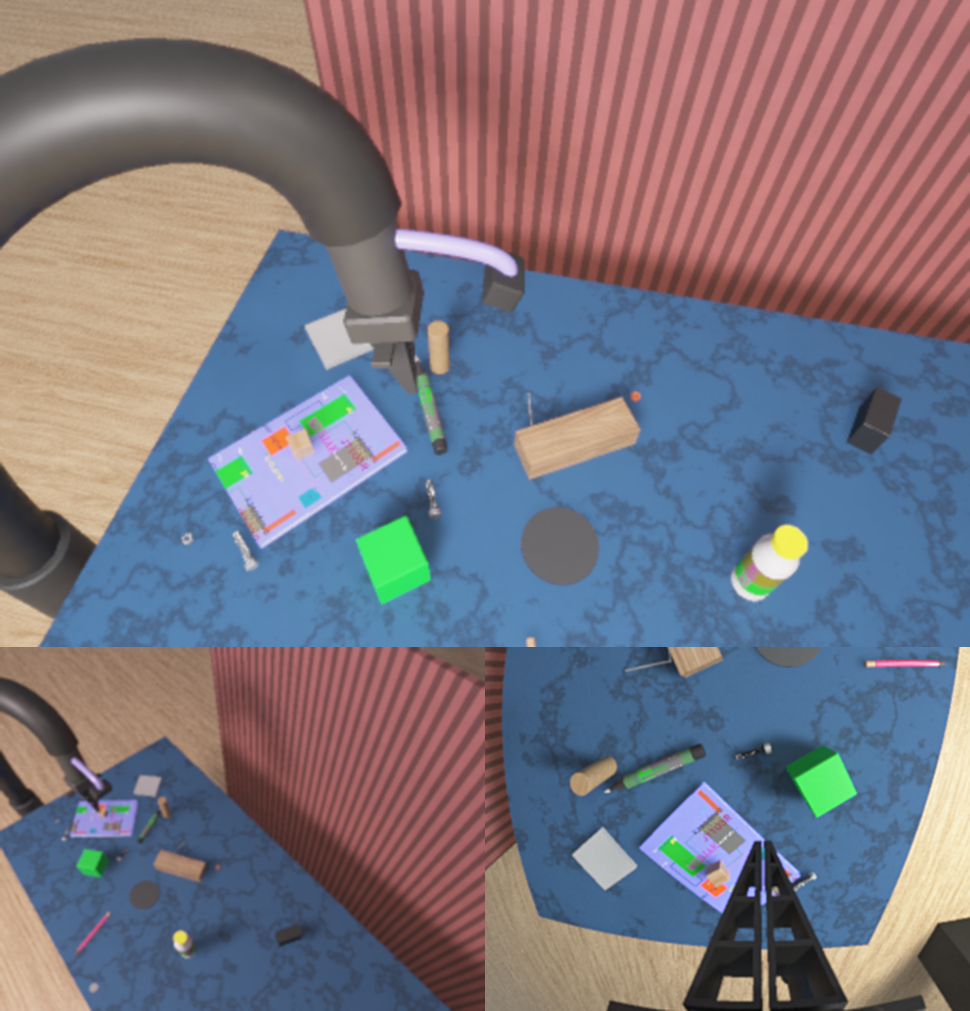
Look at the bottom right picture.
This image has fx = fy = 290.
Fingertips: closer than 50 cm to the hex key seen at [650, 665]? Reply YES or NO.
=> YES
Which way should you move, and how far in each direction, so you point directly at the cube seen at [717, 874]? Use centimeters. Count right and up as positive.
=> (-6.3, -17.6)
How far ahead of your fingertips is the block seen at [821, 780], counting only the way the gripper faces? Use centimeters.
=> 17.4
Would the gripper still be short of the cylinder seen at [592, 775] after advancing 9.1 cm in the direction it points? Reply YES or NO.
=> YES
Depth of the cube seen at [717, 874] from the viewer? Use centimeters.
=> 37.8
